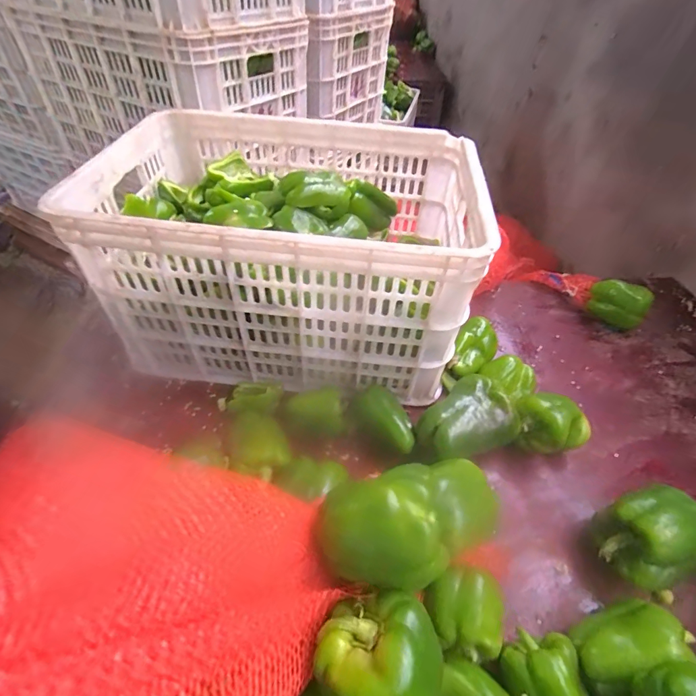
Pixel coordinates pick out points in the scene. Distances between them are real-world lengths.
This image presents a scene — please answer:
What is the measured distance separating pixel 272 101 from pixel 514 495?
2.748 ft

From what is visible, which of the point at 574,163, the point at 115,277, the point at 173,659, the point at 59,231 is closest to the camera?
the point at 173,659

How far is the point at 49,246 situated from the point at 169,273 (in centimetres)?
121.2

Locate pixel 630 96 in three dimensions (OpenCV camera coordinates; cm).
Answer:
(89.6, -79.6, 125.7)

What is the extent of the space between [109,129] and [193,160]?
0.245m

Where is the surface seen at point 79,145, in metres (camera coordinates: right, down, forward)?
(-0.597, -0.451, 0.884)

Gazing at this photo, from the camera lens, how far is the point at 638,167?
1392 millimetres

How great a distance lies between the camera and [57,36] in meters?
0.723

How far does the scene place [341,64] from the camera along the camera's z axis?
3.026 ft

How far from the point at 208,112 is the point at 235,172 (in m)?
0.121

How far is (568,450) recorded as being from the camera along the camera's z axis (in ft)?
1.855

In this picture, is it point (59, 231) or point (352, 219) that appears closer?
point (59, 231)

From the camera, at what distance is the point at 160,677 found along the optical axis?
0.218m

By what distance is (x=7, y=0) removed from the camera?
0.733 meters

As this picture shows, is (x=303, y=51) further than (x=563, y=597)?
Yes

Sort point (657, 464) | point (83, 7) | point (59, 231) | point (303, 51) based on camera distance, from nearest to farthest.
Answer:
point (59, 231) < point (657, 464) < point (83, 7) < point (303, 51)

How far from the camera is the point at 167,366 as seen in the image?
62.9cm

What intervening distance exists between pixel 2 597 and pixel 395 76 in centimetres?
233.4

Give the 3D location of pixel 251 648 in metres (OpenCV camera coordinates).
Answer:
(-0.065, 0.202, 0.267)

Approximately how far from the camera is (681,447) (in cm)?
59.8

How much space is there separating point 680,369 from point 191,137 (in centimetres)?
94.6

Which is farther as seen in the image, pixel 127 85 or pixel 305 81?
pixel 305 81

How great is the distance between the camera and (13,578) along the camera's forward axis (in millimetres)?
165
